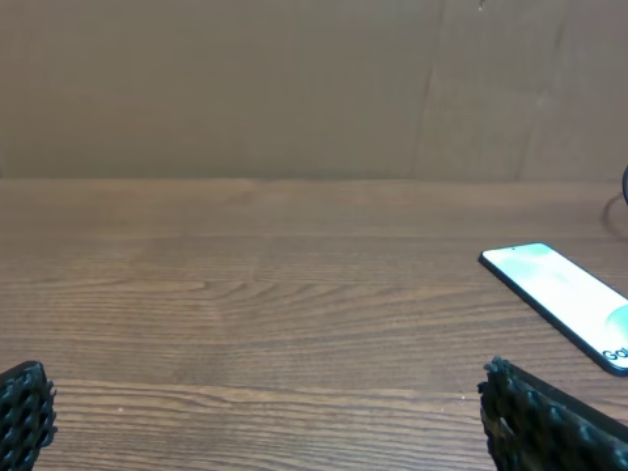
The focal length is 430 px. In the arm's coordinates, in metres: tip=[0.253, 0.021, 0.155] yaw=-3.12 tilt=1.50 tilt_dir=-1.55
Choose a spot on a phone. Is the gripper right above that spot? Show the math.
Phone: at (626, 339)
Where the gripper would land: below the image
Gap right in the image ≈ 0.279 m
Gap up in the image ≈ 0.171 m
Image right, in the arm's axes = (cos(yaw), sin(yaw)) = (cos(-3.12), sin(-3.12)) = (-1.000, -0.022)
Image up, in the arm's axes = (-sin(yaw), cos(yaw)) = (0.022, -1.000)
Move = gap right × image right + gap up × image up = 0.279 × (-1.000, -0.022) + 0.171 × (0.022, -1.000) = (-0.275, -0.177) m
Goal = tip + move = (0.253, 0.021) + (-0.275, -0.177) = (-0.022, -0.156) m
Distance to move = √((-0.275)² + (-0.177)²) = 0.327 m
Lined up (within 0.02 m)? 0.327 ≥ 0.02, so no
